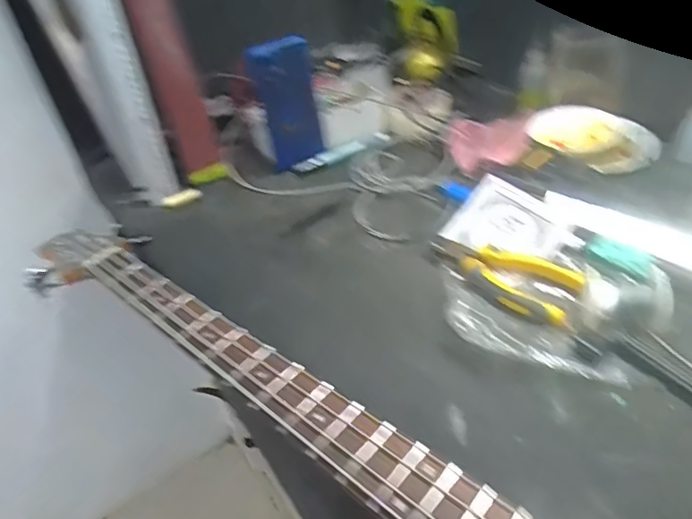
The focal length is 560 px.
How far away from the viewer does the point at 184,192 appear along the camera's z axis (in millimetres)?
742

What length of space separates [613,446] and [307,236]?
388mm

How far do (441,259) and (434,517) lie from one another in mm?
290

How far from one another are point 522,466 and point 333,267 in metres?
0.29

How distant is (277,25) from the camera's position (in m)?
0.86

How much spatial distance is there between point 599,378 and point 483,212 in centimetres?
21.8

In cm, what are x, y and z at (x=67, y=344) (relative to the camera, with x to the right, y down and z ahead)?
(-55.6, 17.1, 111.5)

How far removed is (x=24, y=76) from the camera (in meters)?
0.88

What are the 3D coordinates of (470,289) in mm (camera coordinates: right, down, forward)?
(118, 28, 528)

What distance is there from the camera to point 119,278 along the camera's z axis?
565mm

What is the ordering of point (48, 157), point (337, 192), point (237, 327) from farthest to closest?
point (48, 157)
point (337, 192)
point (237, 327)

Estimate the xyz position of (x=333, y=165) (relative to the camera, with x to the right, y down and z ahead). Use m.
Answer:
(-0.017, -0.126, 0.754)

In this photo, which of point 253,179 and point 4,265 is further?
point 4,265

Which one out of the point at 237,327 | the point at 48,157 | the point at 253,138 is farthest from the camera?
the point at 48,157

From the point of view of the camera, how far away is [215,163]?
77.5 centimetres

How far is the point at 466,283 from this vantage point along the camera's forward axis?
21.25 inches

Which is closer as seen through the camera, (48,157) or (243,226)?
(243,226)

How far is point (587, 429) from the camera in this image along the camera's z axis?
415 millimetres

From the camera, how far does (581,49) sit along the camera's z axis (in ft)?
2.26

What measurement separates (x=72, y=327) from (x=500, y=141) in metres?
0.90

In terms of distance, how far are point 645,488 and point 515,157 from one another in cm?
38.0

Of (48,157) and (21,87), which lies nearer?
(21,87)

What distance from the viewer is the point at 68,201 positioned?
1.21m
